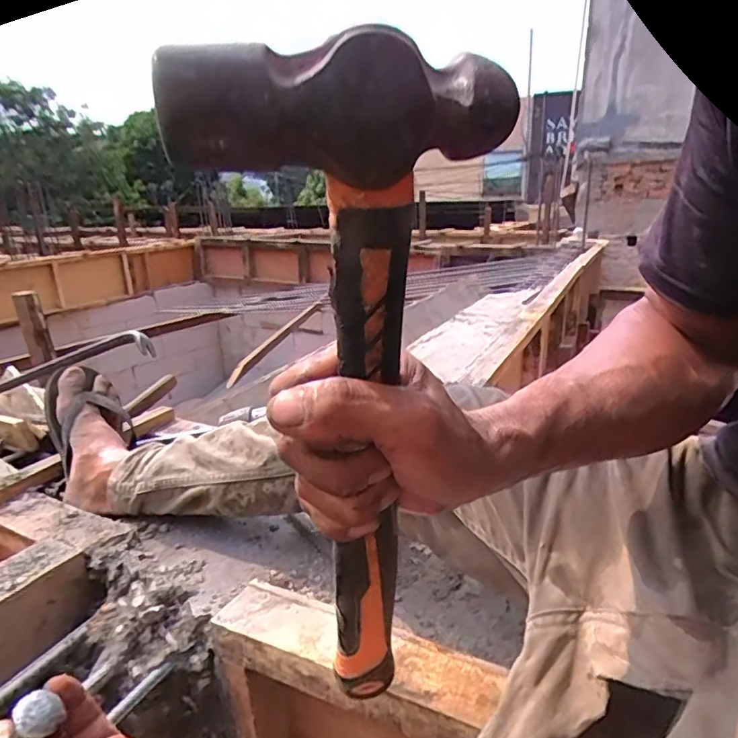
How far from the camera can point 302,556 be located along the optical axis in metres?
0.618

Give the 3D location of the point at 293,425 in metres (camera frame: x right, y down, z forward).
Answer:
(-0.031, 0.023, 0.220)

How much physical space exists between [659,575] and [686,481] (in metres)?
0.103

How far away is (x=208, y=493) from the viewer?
0.617m

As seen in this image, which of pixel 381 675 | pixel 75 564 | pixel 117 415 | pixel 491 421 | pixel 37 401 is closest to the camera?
pixel 491 421

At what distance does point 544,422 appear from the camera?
290 millimetres

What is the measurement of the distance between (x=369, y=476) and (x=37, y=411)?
3.267 ft

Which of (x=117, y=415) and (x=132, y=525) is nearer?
(x=132, y=525)

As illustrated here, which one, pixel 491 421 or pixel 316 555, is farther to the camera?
pixel 316 555

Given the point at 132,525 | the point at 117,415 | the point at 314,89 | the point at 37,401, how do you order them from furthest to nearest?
the point at 37,401 > the point at 117,415 > the point at 132,525 > the point at 314,89

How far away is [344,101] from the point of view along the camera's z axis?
0.166 metres

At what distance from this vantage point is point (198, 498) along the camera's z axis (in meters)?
0.629

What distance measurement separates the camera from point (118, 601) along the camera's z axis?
0.581 m

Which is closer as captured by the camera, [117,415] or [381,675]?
[381,675]

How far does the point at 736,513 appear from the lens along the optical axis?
14.83 inches

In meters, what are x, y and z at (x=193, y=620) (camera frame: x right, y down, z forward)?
(-0.175, 0.251, 0.531)

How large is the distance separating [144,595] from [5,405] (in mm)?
686

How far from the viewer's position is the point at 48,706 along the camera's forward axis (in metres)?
0.234

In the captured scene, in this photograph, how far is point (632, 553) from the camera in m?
0.361

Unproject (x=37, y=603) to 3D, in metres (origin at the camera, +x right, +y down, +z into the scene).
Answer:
(-0.352, 0.249, 0.567)

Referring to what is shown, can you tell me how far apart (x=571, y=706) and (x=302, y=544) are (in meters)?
0.361

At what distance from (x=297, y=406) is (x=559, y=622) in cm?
27.9

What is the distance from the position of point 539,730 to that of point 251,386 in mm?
1044
